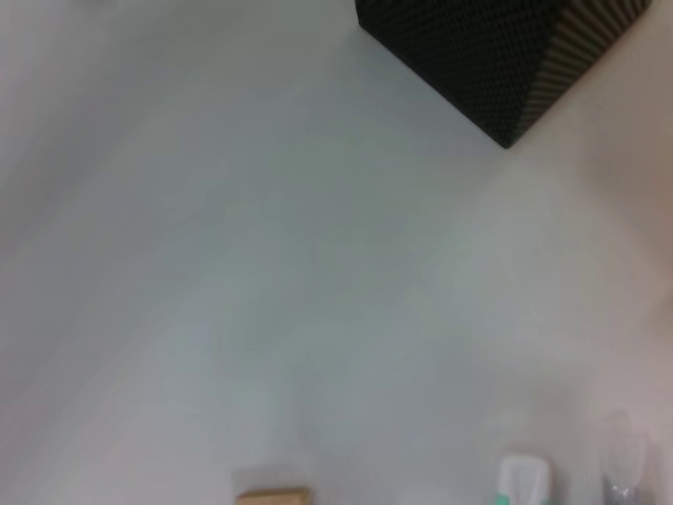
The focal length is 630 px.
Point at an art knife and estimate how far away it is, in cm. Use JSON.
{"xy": [523, 483], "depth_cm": 19.6}
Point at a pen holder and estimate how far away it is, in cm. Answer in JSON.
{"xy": [494, 54], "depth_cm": 16.8}
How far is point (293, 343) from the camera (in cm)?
21.3
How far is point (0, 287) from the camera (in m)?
0.231
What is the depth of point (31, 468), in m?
0.217
